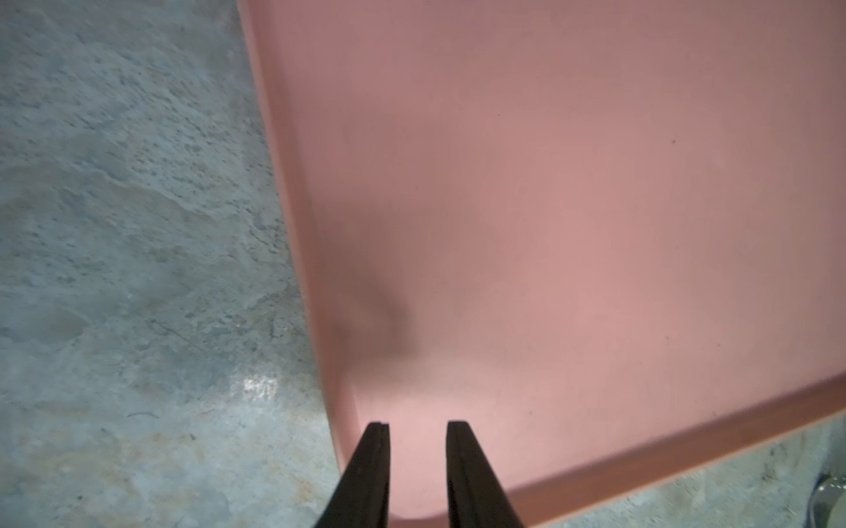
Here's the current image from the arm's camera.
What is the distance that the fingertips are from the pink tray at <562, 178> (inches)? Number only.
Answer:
4.2
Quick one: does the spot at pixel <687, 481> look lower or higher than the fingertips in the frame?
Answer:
lower
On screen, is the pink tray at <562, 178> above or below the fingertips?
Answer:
above
